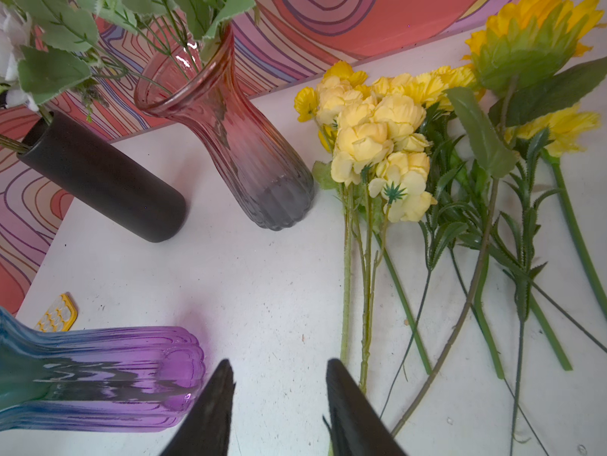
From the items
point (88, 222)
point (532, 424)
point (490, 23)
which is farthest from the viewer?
point (88, 222)

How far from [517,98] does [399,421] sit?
290mm

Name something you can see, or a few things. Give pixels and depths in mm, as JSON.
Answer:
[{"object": "sunflower", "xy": [534, 42], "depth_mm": 231}]

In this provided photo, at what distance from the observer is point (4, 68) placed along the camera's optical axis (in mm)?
158

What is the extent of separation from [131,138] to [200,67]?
58.0 cm

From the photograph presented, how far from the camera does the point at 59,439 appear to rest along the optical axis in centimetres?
34.6

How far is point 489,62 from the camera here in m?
0.26

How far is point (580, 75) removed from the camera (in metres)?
0.22

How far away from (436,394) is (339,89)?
0.33m

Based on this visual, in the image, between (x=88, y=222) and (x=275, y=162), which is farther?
(x=88, y=222)

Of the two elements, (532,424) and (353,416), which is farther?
(532,424)

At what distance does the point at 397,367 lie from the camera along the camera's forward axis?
256 mm

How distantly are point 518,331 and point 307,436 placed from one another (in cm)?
21.1

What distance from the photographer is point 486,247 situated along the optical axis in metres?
0.24

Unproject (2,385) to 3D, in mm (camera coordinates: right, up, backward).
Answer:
(-193, -95, -144)

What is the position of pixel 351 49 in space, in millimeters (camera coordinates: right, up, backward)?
(81, 294, -461)

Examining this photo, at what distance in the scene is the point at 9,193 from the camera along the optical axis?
0.55 m

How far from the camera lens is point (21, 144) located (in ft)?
0.94
